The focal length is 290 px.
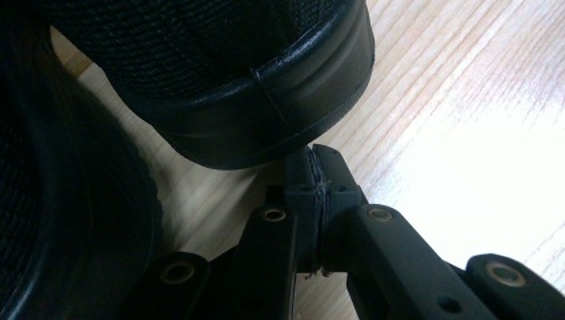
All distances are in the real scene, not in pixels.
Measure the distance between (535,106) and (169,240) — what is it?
15.2 cm

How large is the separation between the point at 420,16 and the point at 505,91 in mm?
46

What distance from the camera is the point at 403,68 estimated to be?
0.120 metres

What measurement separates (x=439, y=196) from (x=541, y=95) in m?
0.057

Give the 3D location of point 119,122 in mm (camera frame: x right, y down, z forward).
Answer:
(-73, -17, 129)

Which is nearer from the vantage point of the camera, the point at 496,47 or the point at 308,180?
the point at 308,180

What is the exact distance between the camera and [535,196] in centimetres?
10.4

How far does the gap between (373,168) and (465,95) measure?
48 millimetres

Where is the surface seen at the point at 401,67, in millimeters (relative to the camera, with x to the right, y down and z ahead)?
(50, -39, 120)

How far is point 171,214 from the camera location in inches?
4.62

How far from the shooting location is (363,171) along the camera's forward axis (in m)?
0.113

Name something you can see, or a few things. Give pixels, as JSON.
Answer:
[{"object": "black shoe", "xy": [220, 74]}]

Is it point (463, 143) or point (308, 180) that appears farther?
point (463, 143)

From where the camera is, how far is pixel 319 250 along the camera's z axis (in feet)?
0.262

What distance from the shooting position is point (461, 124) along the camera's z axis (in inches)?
4.42

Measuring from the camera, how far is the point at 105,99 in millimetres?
132

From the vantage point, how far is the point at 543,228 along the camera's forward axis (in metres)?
0.101
